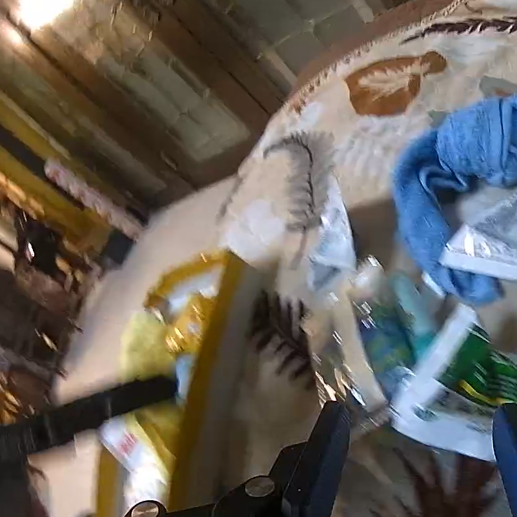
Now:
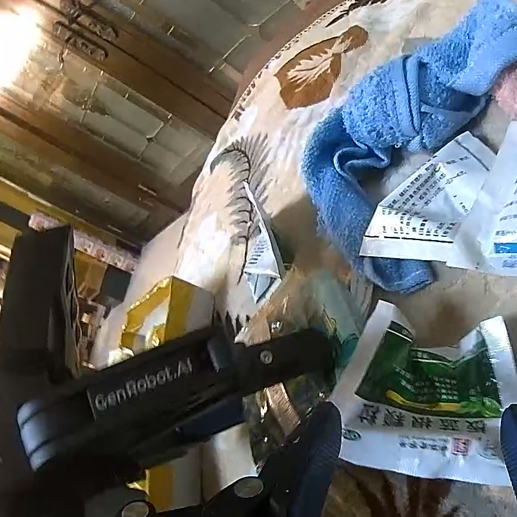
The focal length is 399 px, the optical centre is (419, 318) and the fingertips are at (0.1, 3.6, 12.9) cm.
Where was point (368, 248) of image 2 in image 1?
[450, 260]
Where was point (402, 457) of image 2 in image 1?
[466, 439]
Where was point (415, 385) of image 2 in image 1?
[487, 380]
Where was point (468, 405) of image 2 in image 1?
out of view
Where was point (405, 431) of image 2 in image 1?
[473, 417]
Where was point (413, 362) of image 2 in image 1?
[488, 360]
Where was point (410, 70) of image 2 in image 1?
[505, 113]
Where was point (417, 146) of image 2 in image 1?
[498, 180]
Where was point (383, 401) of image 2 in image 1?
[456, 390]
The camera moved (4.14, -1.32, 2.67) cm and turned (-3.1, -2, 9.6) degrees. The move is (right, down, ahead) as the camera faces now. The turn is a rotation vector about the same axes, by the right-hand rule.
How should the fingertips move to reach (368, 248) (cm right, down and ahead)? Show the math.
Match in image 1: (450, 260)
Lens distortion: small
Corrected for the turn = (450, 260) rotated by (3.1, 2, -9.6) degrees = (452, 232)
Parallax in x = 452 - 368 = 84 px
Pixels from centre = 452 - 419 = 33 px
Depth = (focal length · move right - pixels from centre · move ahead) / parallax = (399 · 4.14 - 33 · 2.67) / 84 = (1651.86 - 88.11) / 84 = 1563.75 / 84 = 18.6 cm
Right of the camera = (x - centre x) · depth / focal length = (368 - 419) · 18.6 / 399 = -2.4 cm
Down from the camera = (y - centre y) · depth / focal length = (248 - 318) · 18.6 / 399 = -3.3 cm
Offset = (right, down, depth) - fingertips = (-2.4, -3.3, 18.6) - (0.1, 3.6, 12.9) = (-2.5, -6.9, 5.7) cm
Between the fingers? no
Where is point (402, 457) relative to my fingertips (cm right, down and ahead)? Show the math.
Match in image 1: (466, 439)
Lens distortion: small
Corrected for the turn = (466, 439) rotated by (3.1, 2, -9.6) degrees = (497, 406)
Parallax in x = 497 - 402 = 95 px
Pixels from centre = 497 - 419 = 78 px
Depth = (focal length · move right - pixels from centre · move ahead) / parallax = (399 · 4.14 - 78 · 2.67) / 95 = (1651.86 - 208.26) / 95 = 1443.6 / 95 = 15.2 cm
Right of the camera ≈ -0.7 cm
Down from the camera ≈ 5.6 cm
Offset = (right, down, depth) - fingertips = (-0.7, 5.6, 15.2) - (0.1, 3.6, 12.9) = (-0.8, 2.0, 2.3) cm
Between the fingers? no
